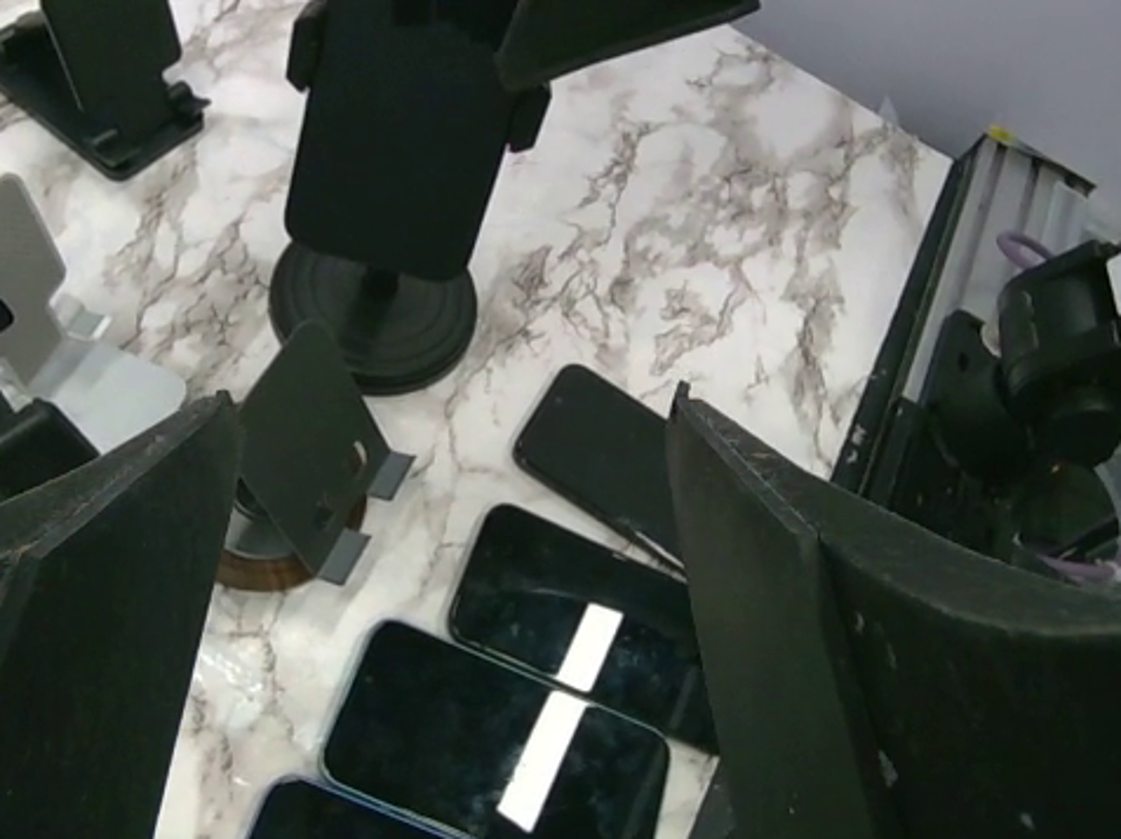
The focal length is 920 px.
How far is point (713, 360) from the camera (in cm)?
54.5
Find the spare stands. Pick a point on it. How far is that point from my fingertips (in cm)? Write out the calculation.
Where the fingertips would meet: pixel (451, 423), depth ~ 14.9 cm
Spare stands: pixel (97, 59), depth ~ 47.0 cm
Ahead = object depth - fingertip depth = 47.0 - 14.9 = 32.1 cm
Right of the fingertips ~ -19.5 cm
Down from the fingertips ~ -14.6 cm
Distance = sqrt(ahead**2 + right**2 + down**2) = sqrt(32.1**2 + (-19.5)**2 + (-14.6)**2) = 40.3 cm
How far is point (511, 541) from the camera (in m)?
0.44
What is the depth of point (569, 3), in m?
0.27
